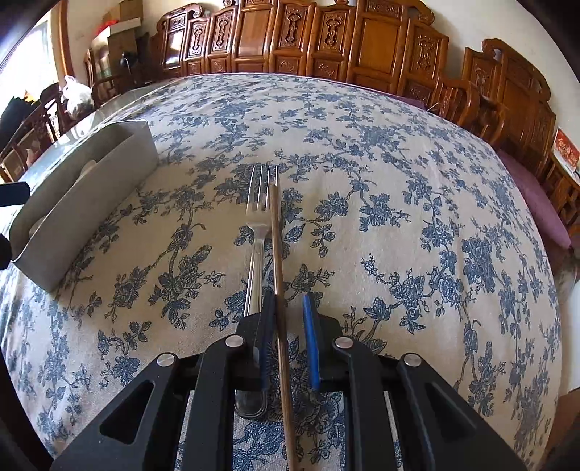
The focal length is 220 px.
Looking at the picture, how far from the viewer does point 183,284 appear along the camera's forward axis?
136 millimetres

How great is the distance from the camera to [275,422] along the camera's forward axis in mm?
90

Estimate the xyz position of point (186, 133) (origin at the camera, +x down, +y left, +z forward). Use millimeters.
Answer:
(-159, 146, 266)

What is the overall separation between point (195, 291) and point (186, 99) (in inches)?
17.90

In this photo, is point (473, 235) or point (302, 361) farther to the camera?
point (473, 235)

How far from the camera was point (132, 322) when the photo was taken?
0.116m

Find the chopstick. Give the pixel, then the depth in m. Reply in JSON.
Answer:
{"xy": [277, 261], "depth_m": 0.142}

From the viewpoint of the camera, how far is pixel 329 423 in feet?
0.293

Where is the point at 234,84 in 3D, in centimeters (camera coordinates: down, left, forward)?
(-38.6, 13.1, 42.8)

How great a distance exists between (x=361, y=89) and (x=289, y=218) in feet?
1.600

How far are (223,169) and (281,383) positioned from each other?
19.3 centimetres

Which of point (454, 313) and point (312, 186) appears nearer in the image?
point (454, 313)

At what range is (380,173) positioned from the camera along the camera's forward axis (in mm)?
214

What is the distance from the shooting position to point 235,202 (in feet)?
0.590

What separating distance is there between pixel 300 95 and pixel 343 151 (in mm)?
234

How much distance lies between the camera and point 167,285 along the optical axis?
0.442ft

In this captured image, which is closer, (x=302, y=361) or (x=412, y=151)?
(x=302, y=361)

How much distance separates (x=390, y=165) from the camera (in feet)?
0.742
